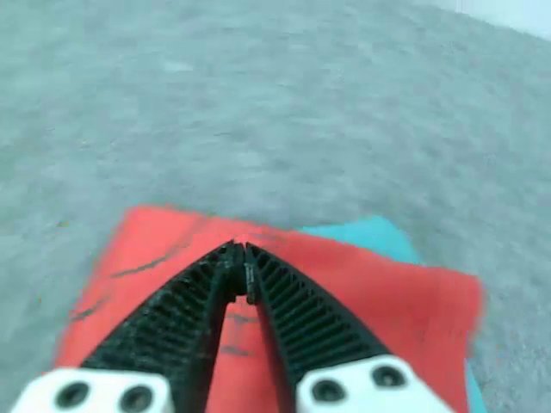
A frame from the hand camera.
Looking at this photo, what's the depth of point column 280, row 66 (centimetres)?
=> Looks like 25.3 centimetres.
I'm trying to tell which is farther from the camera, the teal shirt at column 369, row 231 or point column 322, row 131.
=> That's point column 322, row 131.
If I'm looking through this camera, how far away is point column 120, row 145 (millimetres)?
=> 212 millimetres.
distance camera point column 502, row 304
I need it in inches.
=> It's roughly 9.1 inches from the lens.
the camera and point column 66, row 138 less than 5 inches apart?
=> No
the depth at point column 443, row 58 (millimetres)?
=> I'd say 292 millimetres.
